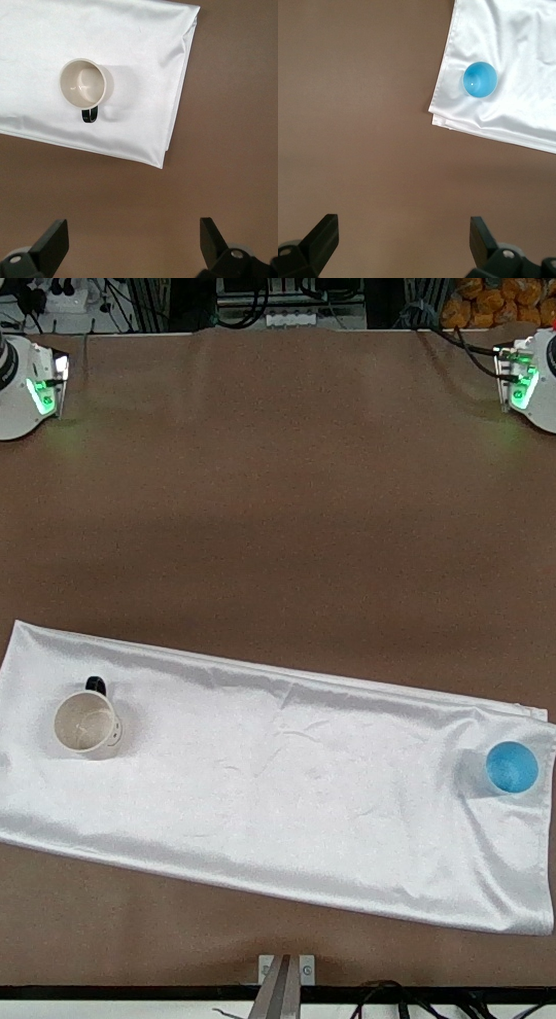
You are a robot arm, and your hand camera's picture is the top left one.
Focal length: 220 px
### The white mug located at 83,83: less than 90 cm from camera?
Yes.

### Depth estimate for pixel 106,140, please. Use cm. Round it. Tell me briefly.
From the viewpoint of this photo, pixel 106,140 is 53 cm away.

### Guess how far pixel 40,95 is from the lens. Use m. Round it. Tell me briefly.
The distance between the lens and pixel 40,95 is 0.53 m.

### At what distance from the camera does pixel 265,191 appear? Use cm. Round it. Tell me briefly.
Relative to the camera, pixel 265,191 sits at a depth of 52 cm.

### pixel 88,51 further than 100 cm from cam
No.

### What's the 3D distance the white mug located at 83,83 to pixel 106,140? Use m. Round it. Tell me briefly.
The distance from the white mug located at 83,83 to pixel 106,140 is 0.14 m.

